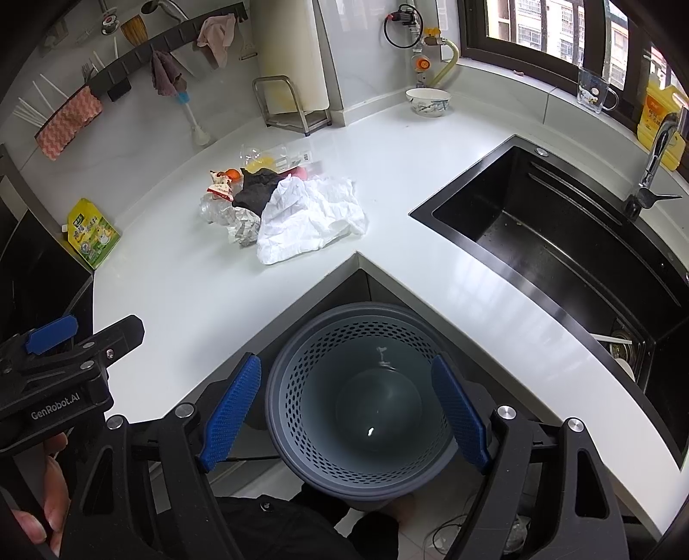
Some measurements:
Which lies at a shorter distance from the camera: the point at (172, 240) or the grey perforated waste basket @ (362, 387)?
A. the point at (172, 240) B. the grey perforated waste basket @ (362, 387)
A
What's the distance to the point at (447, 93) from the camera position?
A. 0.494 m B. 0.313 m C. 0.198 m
A
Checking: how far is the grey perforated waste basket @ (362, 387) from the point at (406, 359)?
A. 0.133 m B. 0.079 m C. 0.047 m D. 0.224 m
A
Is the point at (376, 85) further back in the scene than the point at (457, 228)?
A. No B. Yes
B
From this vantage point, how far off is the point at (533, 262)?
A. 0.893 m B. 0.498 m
B
